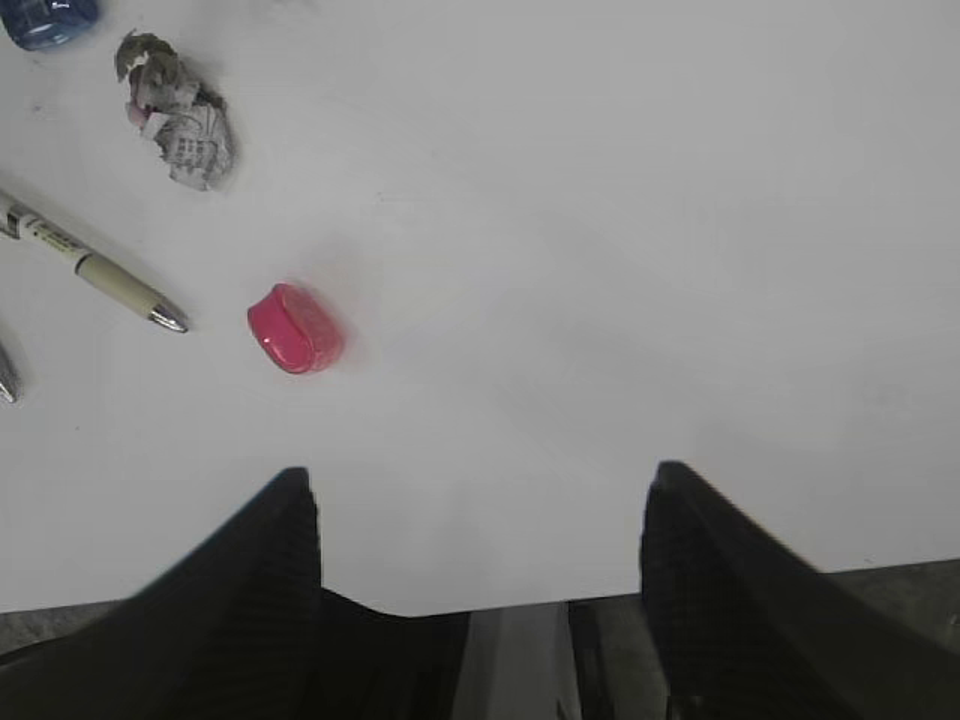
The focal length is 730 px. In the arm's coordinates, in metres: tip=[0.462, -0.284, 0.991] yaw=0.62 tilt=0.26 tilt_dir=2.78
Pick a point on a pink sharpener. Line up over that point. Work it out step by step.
Pink sharpener: at (294, 330)
Spot straight below the gripper: (535, 293)
Error right in the image ≈ -0.095 m
Error up in the image ≈ -0.011 m
Image right, in the arm's axes = (cos(yaw), sin(yaw)) = (cos(0.62), sin(0.62)) = (0.814, 0.581)
Image up, in the arm's axes = (-sin(yaw), cos(yaw)) = (-0.581, 0.814)
Move = error right × image right + error up × image up = -0.095 × (0.814, 0.581) + (-0.011) × (-0.581, 0.814) = (-0.071, -0.064) m
Goal = tip + move = (0.462, -0.284) + (-0.071, -0.064) = (0.391, -0.348) m
Length of the move = √((-0.071)² + (-0.064)²) = 0.096 m
Already lined up (within 0.02 m)? 0.096 ≥ 0.02, so no
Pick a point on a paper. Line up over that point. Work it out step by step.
Paper: at (177, 113)
Spot straight below the gripper: (535, 293)
Error right in the image ≈ -0.152 m
Error up in the image ≈ 0.075 m
Image right, in the arm's axes = (cos(yaw), sin(yaw)) = (cos(0.62), sin(0.62)) = (0.814, 0.581)
Image up, in the arm's axes = (-sin(yaw), cos(yaw)) = (-0.581, 0.814)
Move = error right × image right + error up × image up = -0.152 × (0.814, 0.581) + 0.075 × (-0.581, 0.814) = (-0.167, -0.027) m
Goal = tip + move = (0.462, -0.284) + (-0.167, -0.027) = (0.295, -0.311) m
Length of the move = √((-0.167)² + (-0.027)²) = 0.169 m
Already lined up (within 0.02 m)? 0.169 ≥ 0.02, so no
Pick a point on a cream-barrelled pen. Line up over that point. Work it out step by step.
Cream-barrelled pen: at (21, 224)
Spot straight below the gripper: (535, 293)
Error right in the image ≈ -0.231 m
Error up in the image ≈ 0.027 m
Image right, in the arm's axes = (cos(yaw), sin(yaw)) = (cos(0.62), sin(0.62)) = (0.814, 0.581)
Image up, in the arm's axes = (-sin(yaw), cos(yaw)) = (-0.581, 0.814)
Move = error right × image right + error up × image up = -0.231 × (0.814, 0.581) + 0.027 × (-0.581, 0.814) = (-0.204, -0.112) m
Goal = tip + move = (0.462, -0.284) + (-0.204, -0.112) = (0.258, -0.396) m
Length of the move = √((-0.204)² + (-0.112)²) = 0.233 m
Already lined up (within 0.02 m)? 0.233 ≥ 0.02, so no
